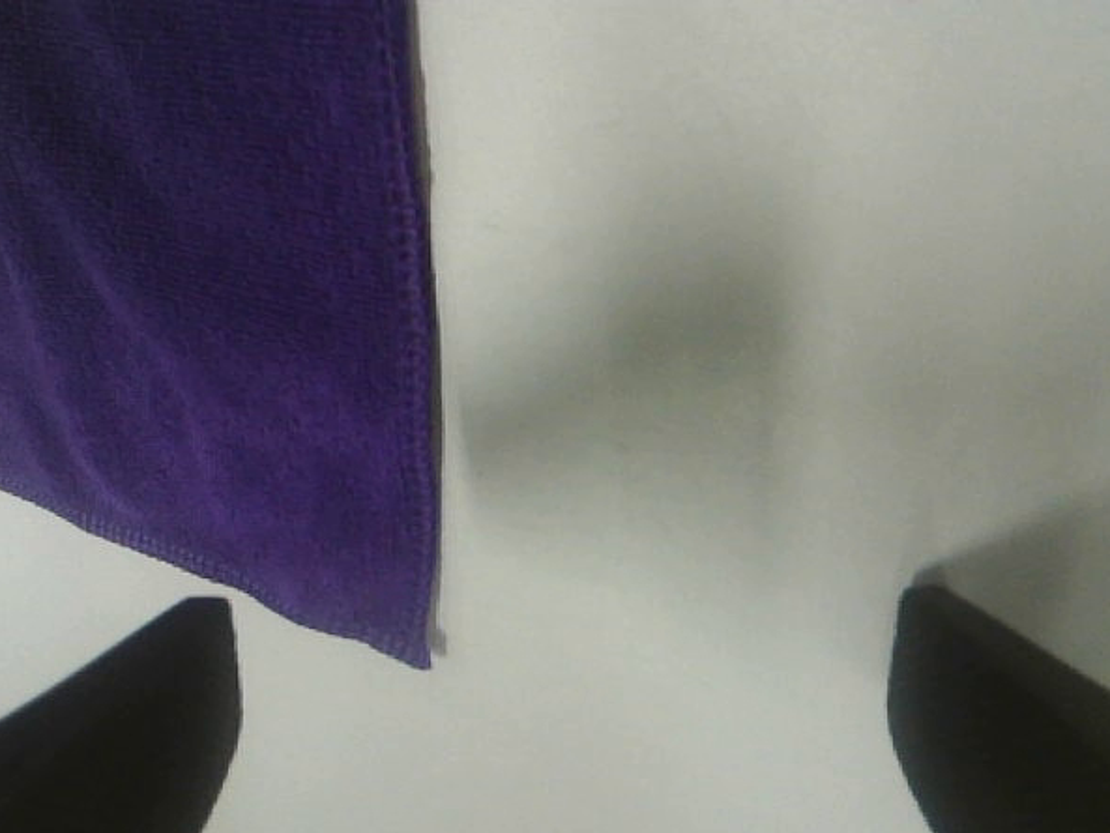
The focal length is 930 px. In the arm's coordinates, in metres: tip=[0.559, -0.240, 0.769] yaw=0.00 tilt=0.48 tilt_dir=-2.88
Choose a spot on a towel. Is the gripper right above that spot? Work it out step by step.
Towel: pixel (191, 281)
Going straight down, the gripper lands at: (635, 558)
Offset right in the picture ≈ -0.078 m
Offset up in the picture ≈ 0.031 m
Picture right, in the arm's axes = (cos(yaw), sin(yaw)) = (cos(0.00), sin(0.00)) = (1.000, 0.000)
Picture up, in the arm's axes = (-sin(yaw), cos(yaw)) = (0.000, 1.000)
Move = offset right · picture right + offset up · picture up = -0.078 · (1.000, 0.000) + 0.031 · (0.000, 1.000) = (-0.078, 0.031) m
Target = tip + move = (0.559, -0.240) + (-0.078, 0.031) = (0.481, -0.209) m
Length of the move = √((-0.078)² + 0.031²) = 0.084 m
Lined up (within 0.02 m)? 0.084 ≥ 0.02, so no
